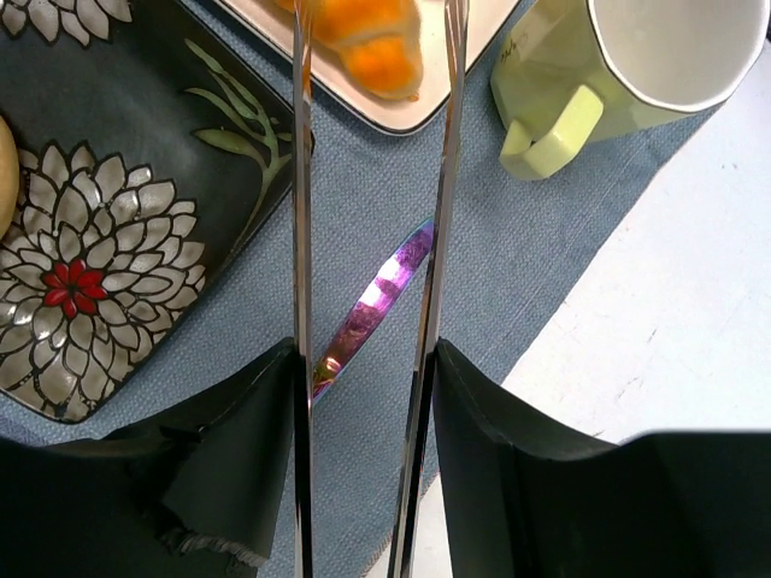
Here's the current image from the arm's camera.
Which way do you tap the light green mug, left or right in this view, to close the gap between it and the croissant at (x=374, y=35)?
Left.
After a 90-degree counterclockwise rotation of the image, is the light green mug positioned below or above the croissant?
Above.
